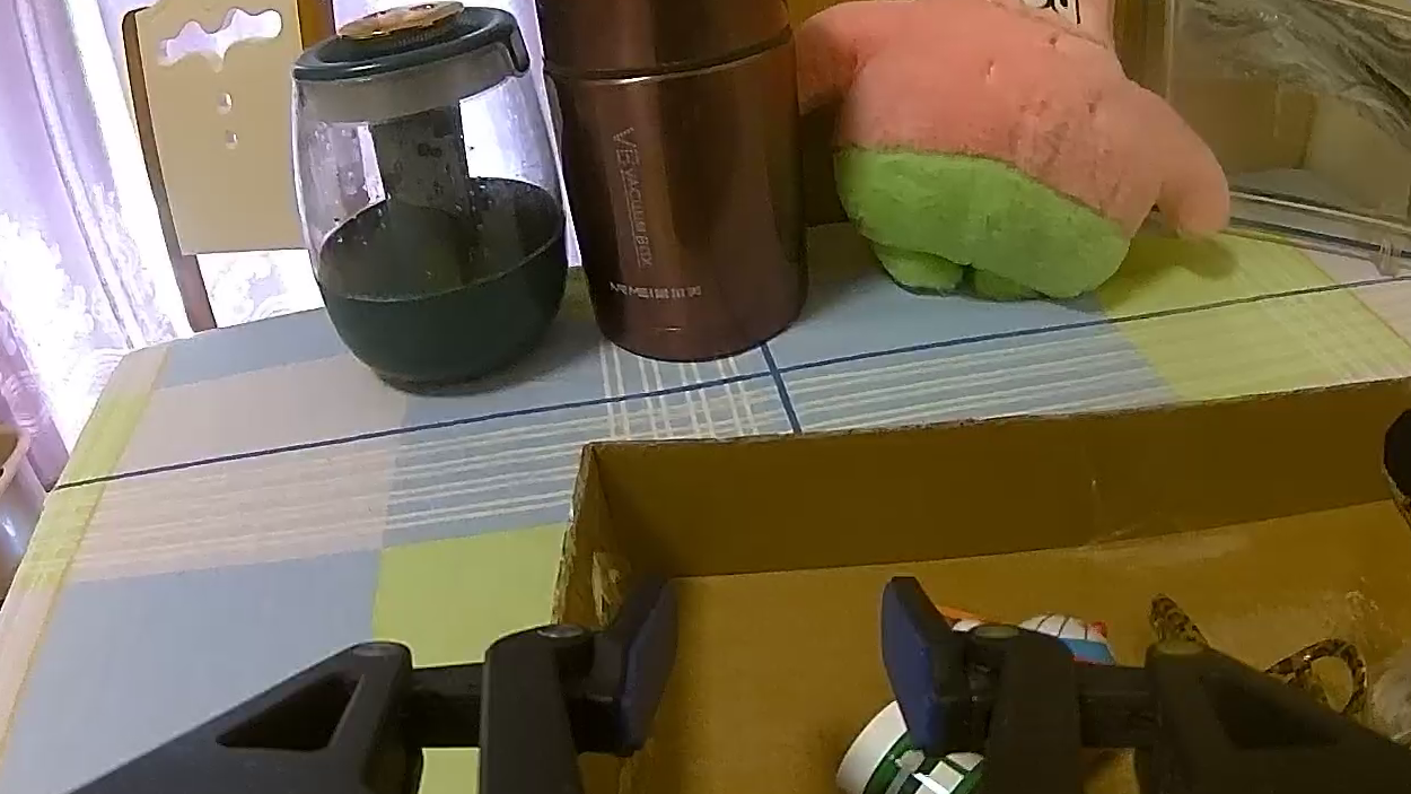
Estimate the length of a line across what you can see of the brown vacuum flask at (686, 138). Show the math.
Real span ≈ 10.7 cm
Endpoints: (559, 154), (799, 124)
Apparent span = √((799 - 559)² + (154 - 124)²) = 242 px
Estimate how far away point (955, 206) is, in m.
0.367
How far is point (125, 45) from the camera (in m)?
0.812
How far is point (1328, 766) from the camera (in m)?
0.060
